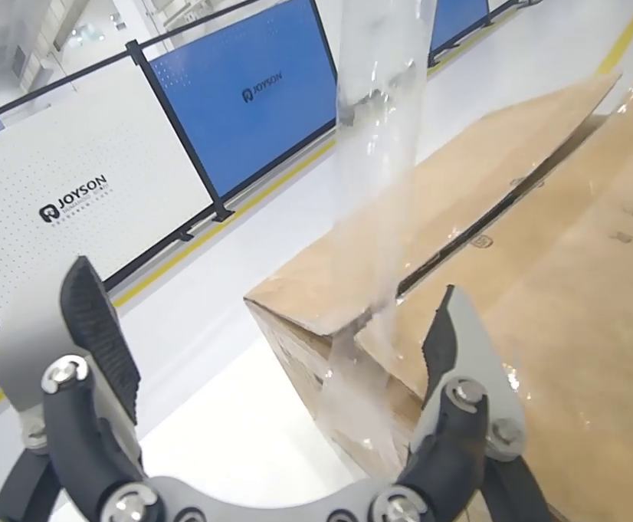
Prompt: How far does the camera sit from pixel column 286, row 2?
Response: approx. 2.48 metres

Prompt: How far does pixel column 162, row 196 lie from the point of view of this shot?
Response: approx. 2.13 metres

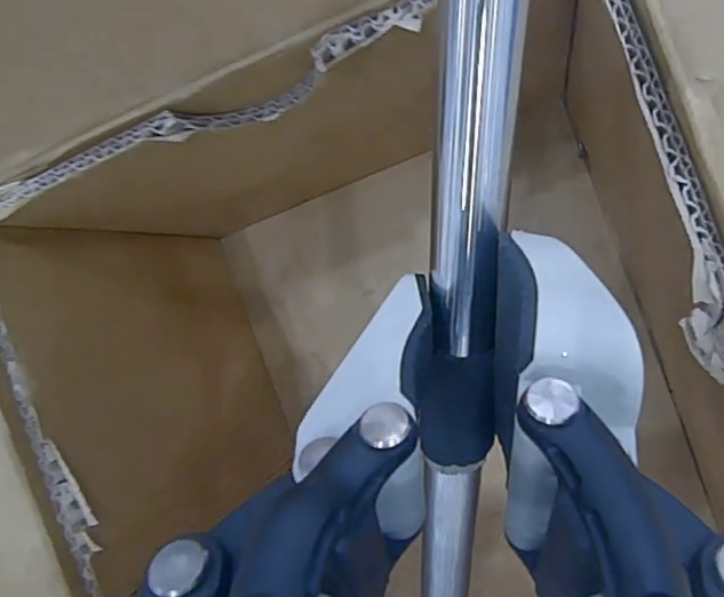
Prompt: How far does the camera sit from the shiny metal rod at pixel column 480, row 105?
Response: approx. 0.11 metres

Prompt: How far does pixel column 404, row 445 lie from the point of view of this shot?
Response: approx. 0.09 metres

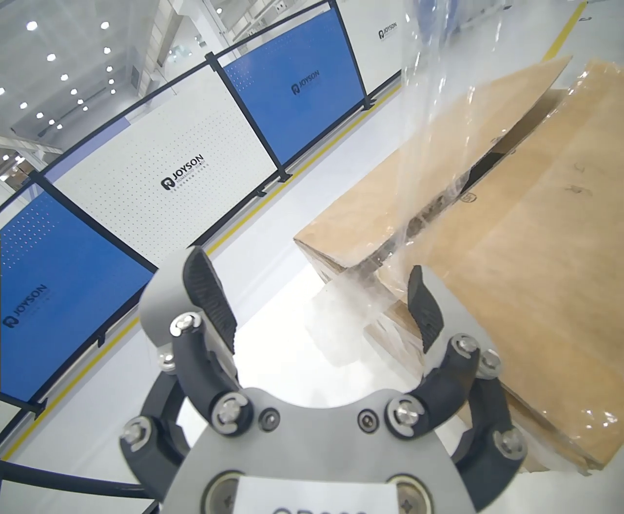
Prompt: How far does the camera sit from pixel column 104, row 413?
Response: approx. 1.25 metres

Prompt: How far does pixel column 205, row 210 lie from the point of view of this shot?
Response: approx. 1.99 metres

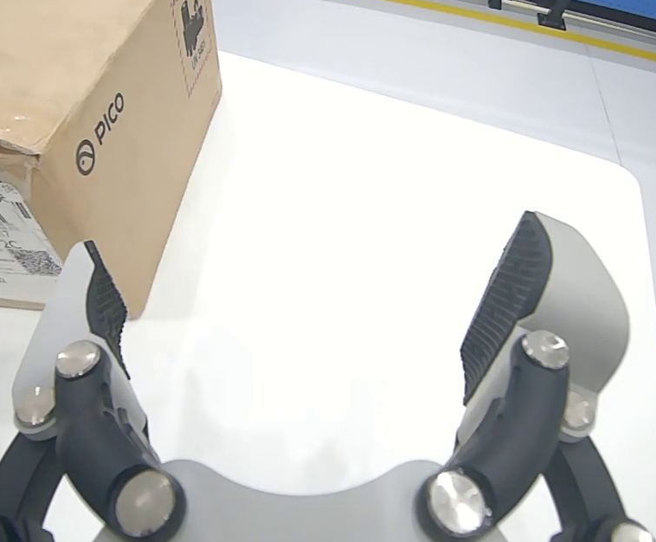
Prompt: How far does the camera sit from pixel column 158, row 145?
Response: approx. 0.31 metres

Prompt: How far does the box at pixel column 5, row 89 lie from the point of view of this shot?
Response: approx. 0.20 metres

